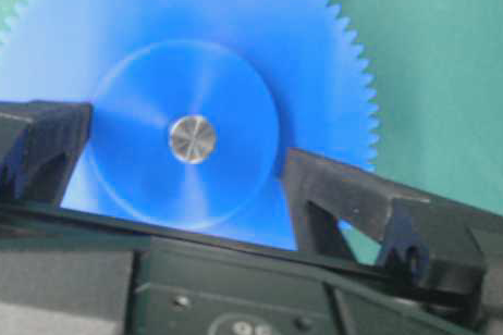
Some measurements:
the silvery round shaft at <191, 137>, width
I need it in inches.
0.5 inches
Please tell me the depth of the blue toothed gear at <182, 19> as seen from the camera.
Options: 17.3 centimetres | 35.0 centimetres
17.3 centimetres
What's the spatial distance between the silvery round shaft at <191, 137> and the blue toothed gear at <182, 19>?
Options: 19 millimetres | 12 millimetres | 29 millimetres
29 millimetres
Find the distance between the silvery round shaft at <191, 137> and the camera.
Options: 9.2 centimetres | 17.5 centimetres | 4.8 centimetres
17.5 centimetres
